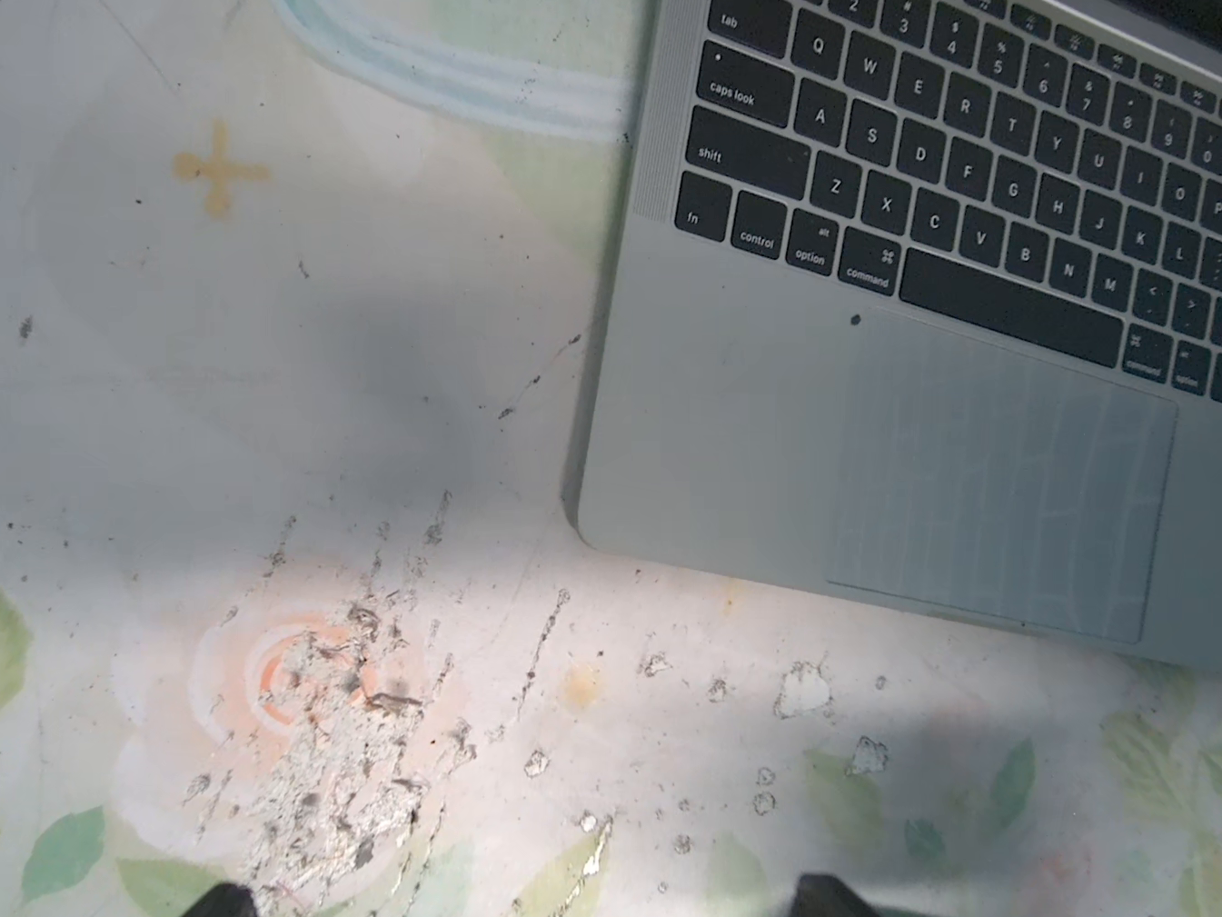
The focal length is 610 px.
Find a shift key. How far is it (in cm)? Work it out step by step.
Position in the image: (747, 153)
Opposite edges: (690, 133), (806, 174)
Span in the image = sqrt((806 - 690)^2 + (174 - 133)^2) = 123 px
Actual span ≈ 4.0 cm
Depth = focal length * actual span / span in the image = 610 * 4.0 / 123 = 19.8 cm
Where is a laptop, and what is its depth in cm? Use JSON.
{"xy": [1001, 214], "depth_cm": 20.6}
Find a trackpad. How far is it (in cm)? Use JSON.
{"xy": [1001, 460], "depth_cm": 21.1}
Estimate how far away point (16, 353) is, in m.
0.156
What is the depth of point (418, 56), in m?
0.173
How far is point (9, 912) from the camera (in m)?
0.161
